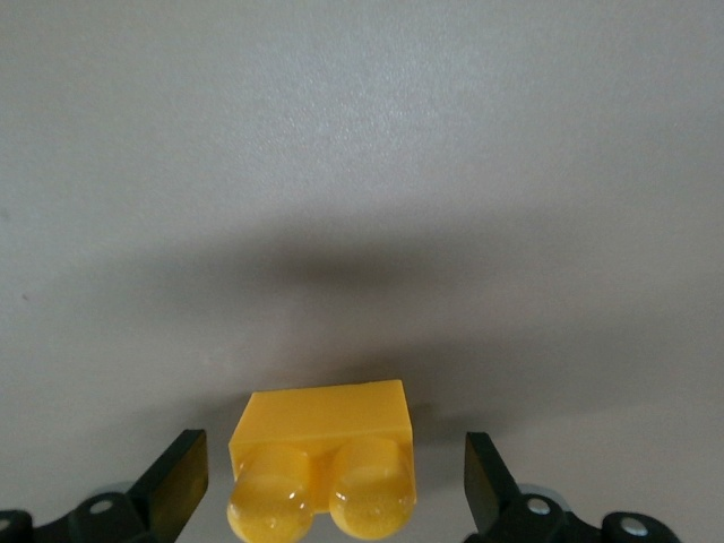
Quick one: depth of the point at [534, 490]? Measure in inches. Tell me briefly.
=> Roughly 7.5 inches from the viewpoint.
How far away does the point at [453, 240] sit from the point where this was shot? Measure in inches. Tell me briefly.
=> Somewhere near 6.7 inches.
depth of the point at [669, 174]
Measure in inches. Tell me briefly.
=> I'd estimate 6.7 inches.
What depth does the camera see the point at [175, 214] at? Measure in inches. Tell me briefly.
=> Close to 6.5 inches.
